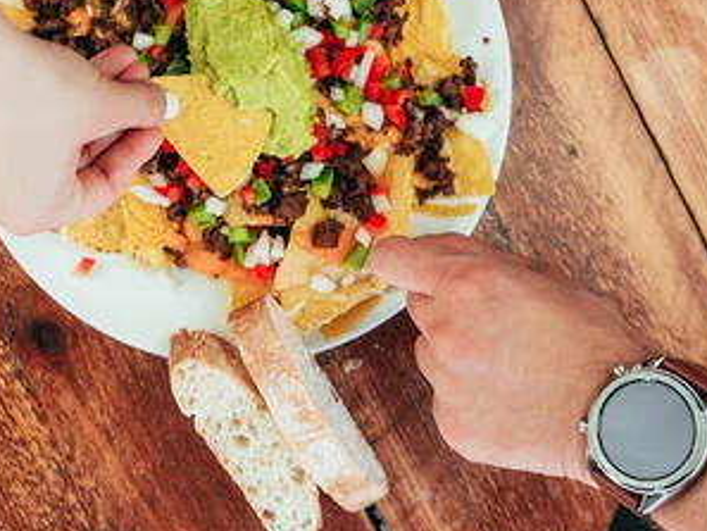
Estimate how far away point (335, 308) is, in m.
0.682
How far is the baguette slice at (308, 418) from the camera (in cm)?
67.6
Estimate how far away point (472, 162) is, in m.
0.684
